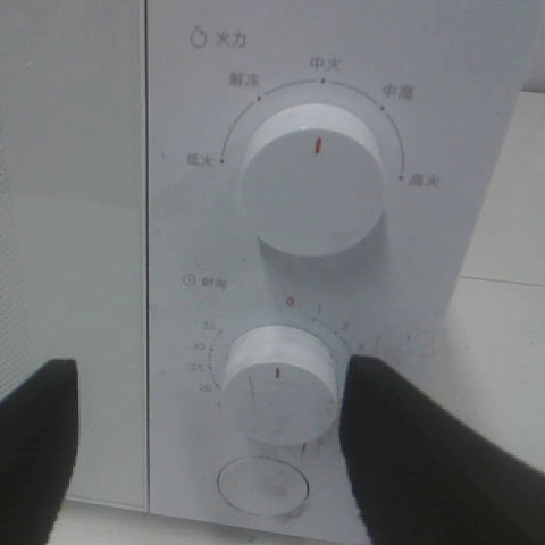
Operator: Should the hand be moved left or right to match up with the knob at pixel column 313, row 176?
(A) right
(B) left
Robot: (A) right
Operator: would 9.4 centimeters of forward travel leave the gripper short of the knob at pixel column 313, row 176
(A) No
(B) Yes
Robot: (A) No
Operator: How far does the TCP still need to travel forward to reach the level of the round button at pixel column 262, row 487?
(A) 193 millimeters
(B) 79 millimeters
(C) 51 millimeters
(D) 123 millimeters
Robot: (B) 79 millimeters
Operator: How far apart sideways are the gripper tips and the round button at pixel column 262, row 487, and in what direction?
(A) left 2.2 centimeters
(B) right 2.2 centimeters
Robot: (B) right 2.2 centimeters
